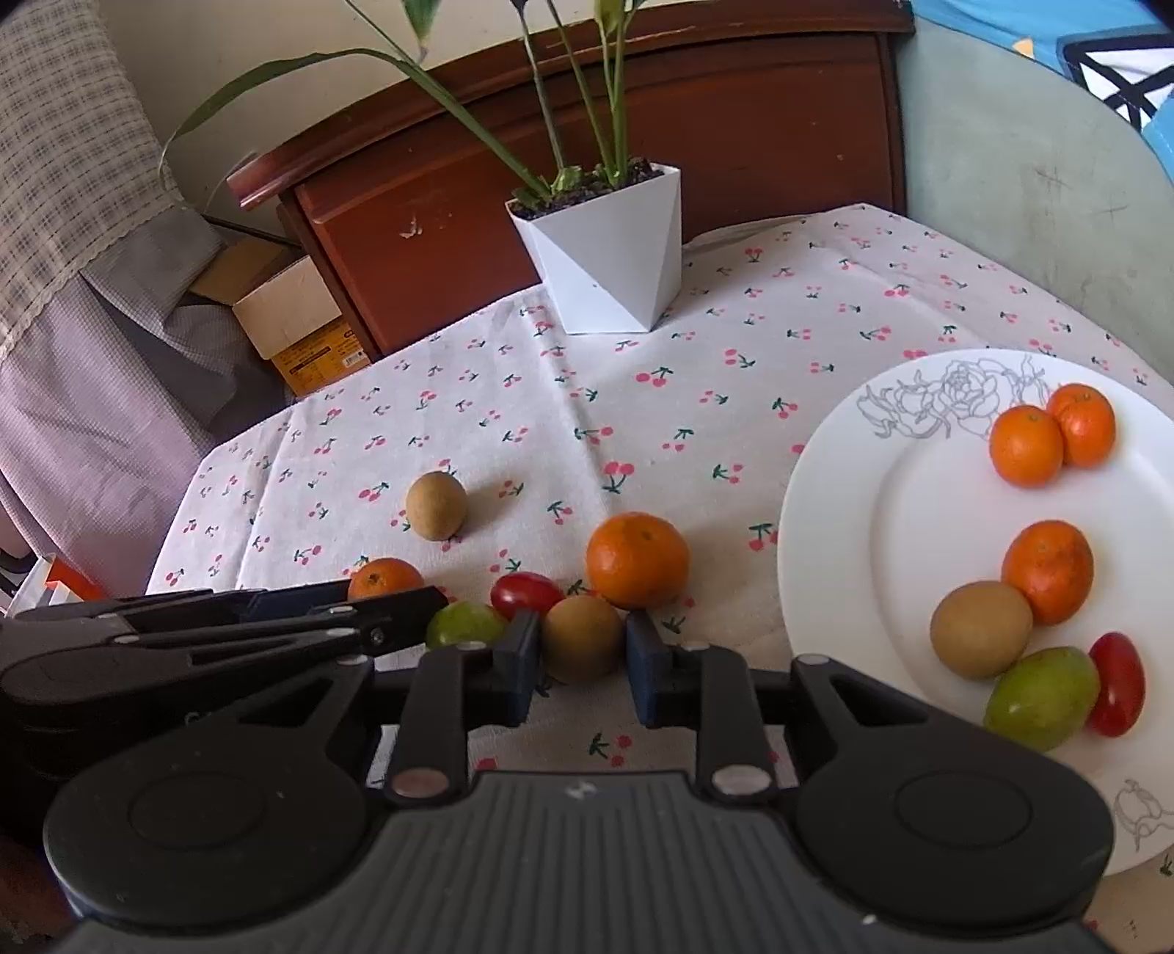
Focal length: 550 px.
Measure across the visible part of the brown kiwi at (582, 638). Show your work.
True span ≈ 2.6 cm
Edges: (582, 594), (582, 683)
Span in pixels = 683 − 594 = 89 px
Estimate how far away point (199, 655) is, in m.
0.093
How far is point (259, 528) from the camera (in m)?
0.276
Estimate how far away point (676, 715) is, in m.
0.095
